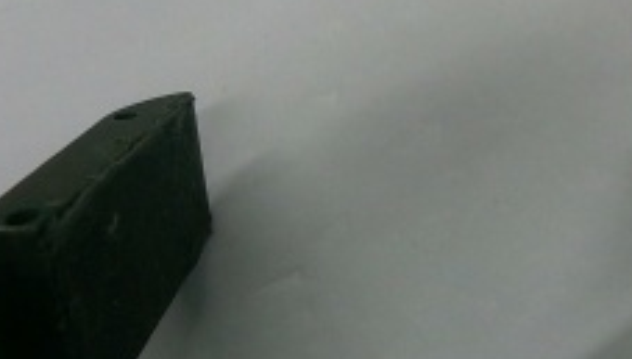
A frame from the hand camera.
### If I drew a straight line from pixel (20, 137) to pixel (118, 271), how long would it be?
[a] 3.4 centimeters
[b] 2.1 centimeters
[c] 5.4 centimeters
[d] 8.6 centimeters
[c] 5.4 centimeters

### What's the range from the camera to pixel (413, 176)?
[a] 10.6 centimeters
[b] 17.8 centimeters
[a] 10.6 centimeters

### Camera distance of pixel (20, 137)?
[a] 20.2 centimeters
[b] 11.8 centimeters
[b] 11.8 centimeters

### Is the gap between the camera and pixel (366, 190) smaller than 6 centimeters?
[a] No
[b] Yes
[a] No

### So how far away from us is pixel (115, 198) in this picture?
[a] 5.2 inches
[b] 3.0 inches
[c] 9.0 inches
[b] 3.0 inches

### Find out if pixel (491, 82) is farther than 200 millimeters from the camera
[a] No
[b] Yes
[a] No

